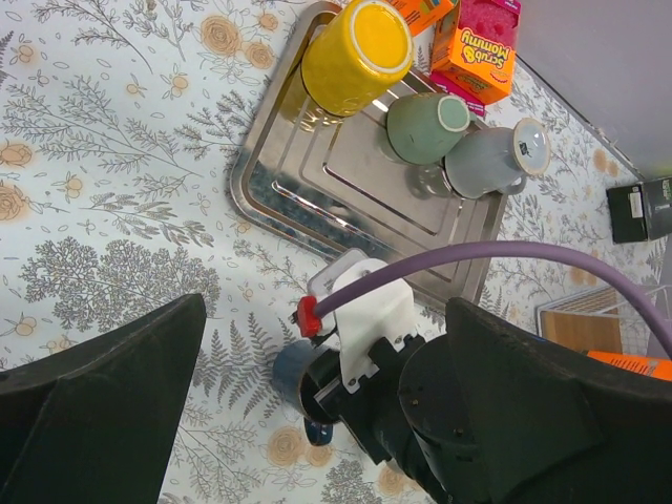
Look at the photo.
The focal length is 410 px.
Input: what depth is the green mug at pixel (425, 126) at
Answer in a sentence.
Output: It's about 450 millimeters away.
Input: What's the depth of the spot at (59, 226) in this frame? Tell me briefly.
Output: Close to 331 millimeters.
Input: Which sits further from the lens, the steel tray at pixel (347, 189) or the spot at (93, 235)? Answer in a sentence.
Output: The farther one is the steel tray at pixel (347, 189).
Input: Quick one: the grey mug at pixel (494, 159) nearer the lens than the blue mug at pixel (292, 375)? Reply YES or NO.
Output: NO.
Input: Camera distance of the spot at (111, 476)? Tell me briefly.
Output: 88 millimeters from the camera.
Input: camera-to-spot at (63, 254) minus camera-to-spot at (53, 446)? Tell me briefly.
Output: 262 millimeters farther.
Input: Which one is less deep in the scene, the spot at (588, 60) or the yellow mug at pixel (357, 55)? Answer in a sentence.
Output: It's the yellow mug at pixel (357, 55).
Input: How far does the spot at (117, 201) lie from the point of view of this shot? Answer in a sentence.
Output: I'd estimate 351 millimeters.
